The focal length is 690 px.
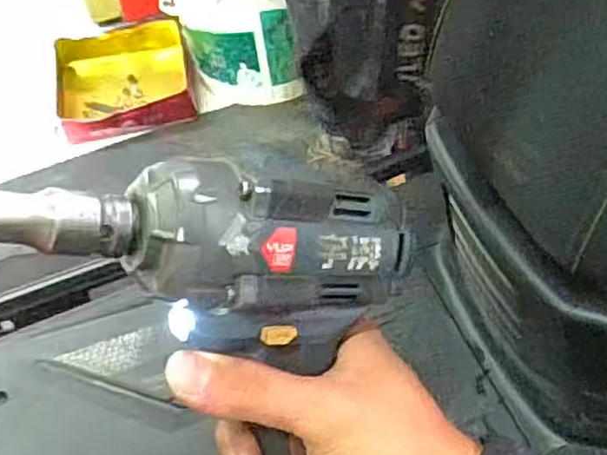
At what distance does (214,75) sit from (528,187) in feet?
3.409

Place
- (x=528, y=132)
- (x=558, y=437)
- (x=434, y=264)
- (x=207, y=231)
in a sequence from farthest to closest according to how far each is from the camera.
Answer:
(x=434, y=264), (x=558, y=437), (x=528, y=132), (x=207, y=231)

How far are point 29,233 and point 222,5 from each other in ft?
3.429

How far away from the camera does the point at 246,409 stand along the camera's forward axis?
270 mm

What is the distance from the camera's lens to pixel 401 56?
32.2cm

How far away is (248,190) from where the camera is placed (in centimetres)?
25.5

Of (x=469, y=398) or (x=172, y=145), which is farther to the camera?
(x=172, y=145)

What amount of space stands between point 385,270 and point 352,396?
0.175 ft

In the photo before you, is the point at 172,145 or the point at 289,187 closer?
the point at 289,187

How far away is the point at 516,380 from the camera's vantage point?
0.515 meters

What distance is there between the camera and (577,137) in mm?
300

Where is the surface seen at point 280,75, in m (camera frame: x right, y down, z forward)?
(-0.040, -0.276, 1.271)

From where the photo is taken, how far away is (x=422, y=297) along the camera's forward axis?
58.4 cm

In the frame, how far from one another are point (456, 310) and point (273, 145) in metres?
0.773

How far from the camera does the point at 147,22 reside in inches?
56.12

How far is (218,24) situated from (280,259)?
105.5cm

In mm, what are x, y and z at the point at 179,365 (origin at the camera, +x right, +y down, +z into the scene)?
(-47, 53, 276)

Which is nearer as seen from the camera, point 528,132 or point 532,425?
point 528,132

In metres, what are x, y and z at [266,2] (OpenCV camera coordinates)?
(-0.060, -0.378, 1.177)

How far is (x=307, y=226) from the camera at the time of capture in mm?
266

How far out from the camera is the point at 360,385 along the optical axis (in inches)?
11.24

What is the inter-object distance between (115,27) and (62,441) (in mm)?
1072

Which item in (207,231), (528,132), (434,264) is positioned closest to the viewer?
(207,231)
